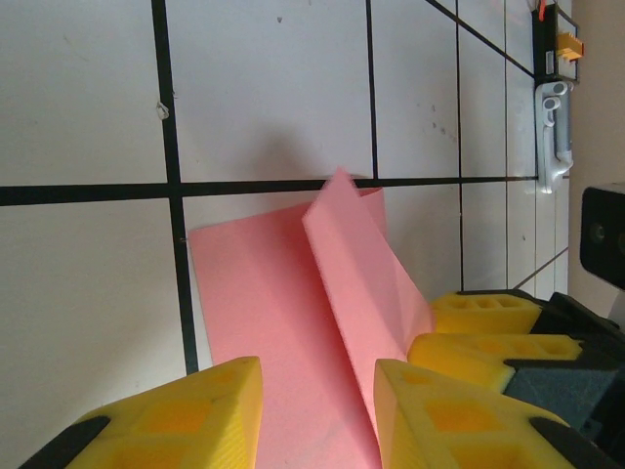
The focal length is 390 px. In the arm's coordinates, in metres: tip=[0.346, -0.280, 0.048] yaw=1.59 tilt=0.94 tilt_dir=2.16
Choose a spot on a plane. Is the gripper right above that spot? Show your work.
Plane: pixel (284, 313)
Spot straight below the gripper: (221, 347)
Error right in the picture ≈ 0.027 m
Error up in the picture ≈ 0.006 m
Picture right, in the arm's axes = (cos(yaw), sin(yaw)) = (cos(1.59), sin(1.59)) = (-0.019, 1.000)
Picture up, in the arm's axes = (-sin(yaw), cos(yaw)) = (-1.000, -0.019)
Move = error right × picture right + error up × picture up = 0.027 × (-0.019, 1.000) + 0.006 × (-1.000, -0.019) = (-0.007, 0.027) m
Target = tip + move = (0.346, -0.280) + (-0.007, 0.027) = (0.339, -0.253) m
Distance to move = √((-0.007)² + 0.027²) = 0.028 m
Lined up (within 0.02 m)? 0.028 ≥ 0.02, so no
